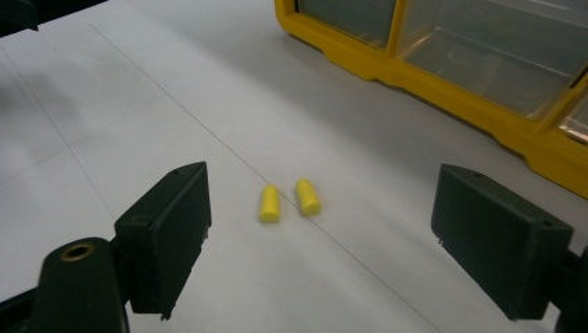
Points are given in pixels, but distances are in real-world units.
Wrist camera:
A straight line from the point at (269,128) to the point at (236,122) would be 1.2 inches long.
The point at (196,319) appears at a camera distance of 6.4 inches.
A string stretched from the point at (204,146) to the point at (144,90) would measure 4.0 inches.
